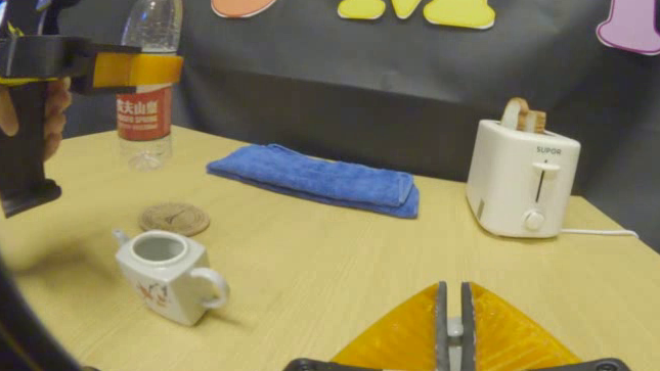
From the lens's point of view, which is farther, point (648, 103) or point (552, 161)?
point (648, 103)

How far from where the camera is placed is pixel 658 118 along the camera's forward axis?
1.314 feet

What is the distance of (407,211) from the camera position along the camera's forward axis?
19.16 inches

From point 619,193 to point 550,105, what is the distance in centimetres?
25.9

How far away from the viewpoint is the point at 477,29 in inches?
20.93

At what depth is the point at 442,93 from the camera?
23.62 inches

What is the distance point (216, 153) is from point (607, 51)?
814mm

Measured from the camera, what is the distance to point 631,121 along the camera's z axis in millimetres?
438

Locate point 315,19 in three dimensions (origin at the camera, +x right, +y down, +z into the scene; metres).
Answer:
(-0.060, -0.413, 0.682)

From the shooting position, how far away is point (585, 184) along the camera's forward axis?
536 mm

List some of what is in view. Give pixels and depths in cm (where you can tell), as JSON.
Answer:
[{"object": "upright bottle", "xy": [157, 20]}, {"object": "teapot", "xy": [167, 276]}, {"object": "coaster", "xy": [174, 219], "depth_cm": 37.6}, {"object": "toaster", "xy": [522, 179], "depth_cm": 38.5}, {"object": "towel", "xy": [315, 179], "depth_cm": 54.2}]

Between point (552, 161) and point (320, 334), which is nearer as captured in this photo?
point (320, 334)

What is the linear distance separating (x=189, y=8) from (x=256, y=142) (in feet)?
1.62

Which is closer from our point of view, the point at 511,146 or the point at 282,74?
the point at 511,146

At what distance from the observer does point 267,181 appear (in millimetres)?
533

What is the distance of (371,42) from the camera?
639 mm

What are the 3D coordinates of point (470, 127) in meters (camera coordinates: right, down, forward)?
(0.268, -0.130, 0.602)

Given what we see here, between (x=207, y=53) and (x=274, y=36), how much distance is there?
216mm
